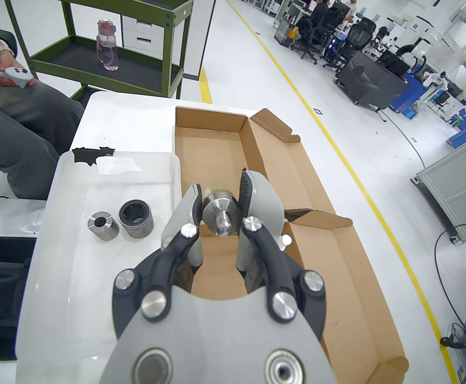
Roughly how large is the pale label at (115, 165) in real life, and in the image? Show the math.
Physical size ~ 7.5 cm
Edges: (97, 165), (138, 165)
Size in pixels = 138 - 97 = 41 px
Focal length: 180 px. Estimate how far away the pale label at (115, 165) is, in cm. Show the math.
Distance = focal length * physical size / size in pixels = 180 * 7.5 / 41 = 32.9 cm
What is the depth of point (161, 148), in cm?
46.9
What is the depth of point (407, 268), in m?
1.32
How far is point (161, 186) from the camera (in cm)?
40.9
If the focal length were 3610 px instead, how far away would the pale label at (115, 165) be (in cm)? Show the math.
Distance = focal length * physical size / size in pixels = 3610 * 7.5 / 41 = 660.4 cm
